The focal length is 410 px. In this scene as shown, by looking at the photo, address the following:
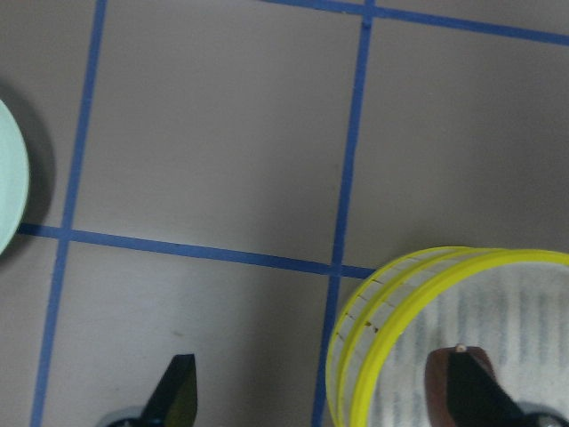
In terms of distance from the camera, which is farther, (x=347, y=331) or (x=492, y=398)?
(x=347, y=331)

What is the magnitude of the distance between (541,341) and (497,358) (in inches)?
1.31

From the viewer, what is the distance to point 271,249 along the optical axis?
368 millimetres

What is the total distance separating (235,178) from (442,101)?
0.20 metres

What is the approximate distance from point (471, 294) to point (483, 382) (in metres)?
0.17

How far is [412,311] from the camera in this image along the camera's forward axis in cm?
24.0

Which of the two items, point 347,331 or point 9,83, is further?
point 9,83

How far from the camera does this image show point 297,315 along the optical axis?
1.195ft

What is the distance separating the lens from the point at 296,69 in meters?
0.38

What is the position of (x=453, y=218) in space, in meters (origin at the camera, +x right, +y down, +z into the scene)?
(0.150, 0.005, 0.372)

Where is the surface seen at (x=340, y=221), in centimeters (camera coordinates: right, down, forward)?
(4.7, 0.8, 37.0)

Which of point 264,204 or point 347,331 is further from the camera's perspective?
point 264,204

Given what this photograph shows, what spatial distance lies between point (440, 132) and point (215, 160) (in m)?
0.21

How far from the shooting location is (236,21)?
0.38 meters

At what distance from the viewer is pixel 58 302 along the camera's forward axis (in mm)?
362

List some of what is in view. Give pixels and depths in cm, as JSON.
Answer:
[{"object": "bun", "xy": [437, 382], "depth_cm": 24.9}]

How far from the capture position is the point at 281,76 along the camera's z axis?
37.8 centimetres

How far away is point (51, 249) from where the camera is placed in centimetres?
36.4
